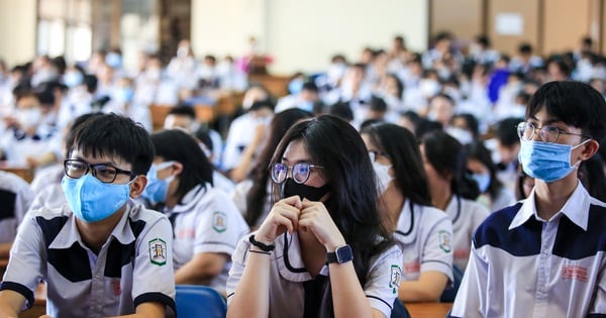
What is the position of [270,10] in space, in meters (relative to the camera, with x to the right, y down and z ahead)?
(-0.67, -3.02, 16.17)

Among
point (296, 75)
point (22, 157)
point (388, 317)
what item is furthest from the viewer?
point (296, 75)

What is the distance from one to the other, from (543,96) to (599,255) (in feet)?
1.53

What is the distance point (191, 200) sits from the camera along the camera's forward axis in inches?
131

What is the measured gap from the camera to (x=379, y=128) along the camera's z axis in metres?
3.26

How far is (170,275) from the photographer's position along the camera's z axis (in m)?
2.34

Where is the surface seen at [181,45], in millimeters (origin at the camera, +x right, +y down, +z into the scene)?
(-2334, -2170, 15242)

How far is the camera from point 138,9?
674 inches

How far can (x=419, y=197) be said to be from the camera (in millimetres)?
3178

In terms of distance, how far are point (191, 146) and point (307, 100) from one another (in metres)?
5.38

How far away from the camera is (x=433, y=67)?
13.6 metres

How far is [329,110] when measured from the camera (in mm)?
6215

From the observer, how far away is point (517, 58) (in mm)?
15227

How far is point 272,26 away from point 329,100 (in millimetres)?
5565

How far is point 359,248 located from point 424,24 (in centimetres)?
1462

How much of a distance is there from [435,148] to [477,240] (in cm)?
139

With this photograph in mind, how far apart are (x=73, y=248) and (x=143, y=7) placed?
1544cm

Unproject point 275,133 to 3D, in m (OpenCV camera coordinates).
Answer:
(-0.13, -0.12, 3.62)

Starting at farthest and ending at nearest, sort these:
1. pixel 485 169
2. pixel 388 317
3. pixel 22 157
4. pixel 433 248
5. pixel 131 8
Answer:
1. pixel 131 8
2. pixel 22 157
3. pixel 485 169
4. pixel 433 248
5. pixel 388 317

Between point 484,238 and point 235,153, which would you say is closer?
point 484,238

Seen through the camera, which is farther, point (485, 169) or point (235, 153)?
point (235, 153)

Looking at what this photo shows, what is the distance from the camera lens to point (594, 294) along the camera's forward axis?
2.16 metres
